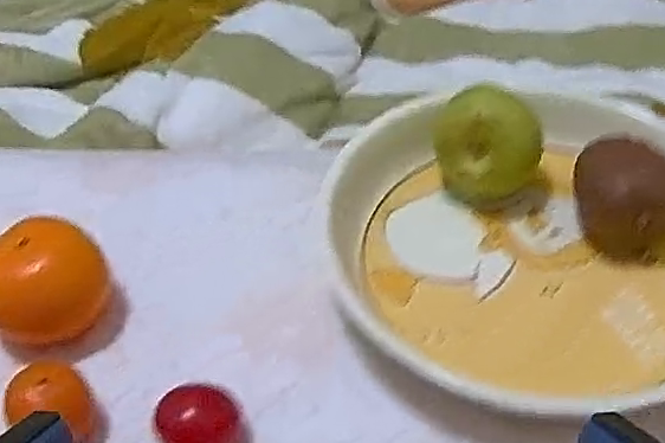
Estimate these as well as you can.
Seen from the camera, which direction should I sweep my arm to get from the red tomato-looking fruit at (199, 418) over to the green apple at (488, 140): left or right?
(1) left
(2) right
2
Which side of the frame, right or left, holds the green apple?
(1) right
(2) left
1
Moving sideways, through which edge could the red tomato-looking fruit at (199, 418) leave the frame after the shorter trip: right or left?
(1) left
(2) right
1
